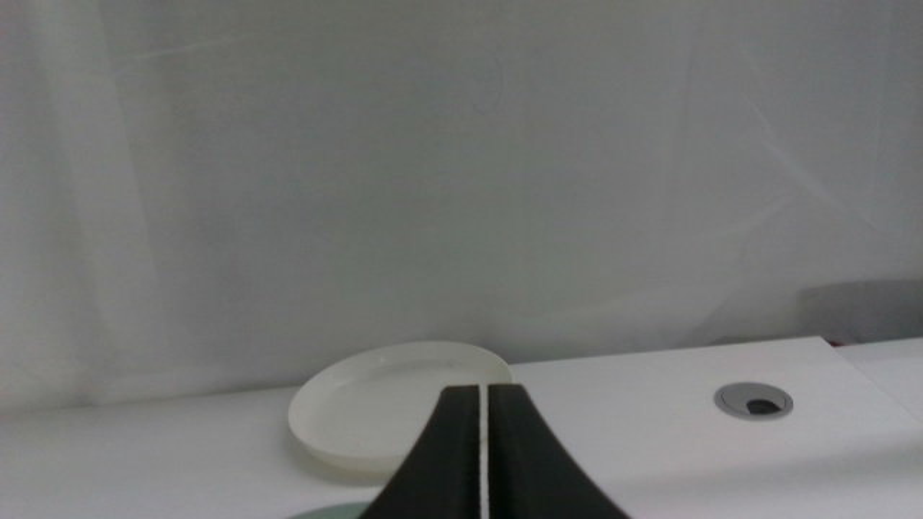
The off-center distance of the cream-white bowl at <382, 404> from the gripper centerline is 3 in to the left.
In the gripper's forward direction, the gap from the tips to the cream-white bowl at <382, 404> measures 15 in.
